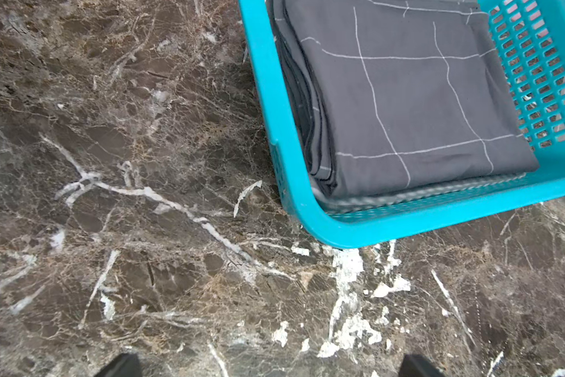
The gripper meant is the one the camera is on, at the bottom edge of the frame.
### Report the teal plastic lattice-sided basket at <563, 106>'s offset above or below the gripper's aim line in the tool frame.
up 0.052 m

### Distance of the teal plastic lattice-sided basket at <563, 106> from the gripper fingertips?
0.369 m

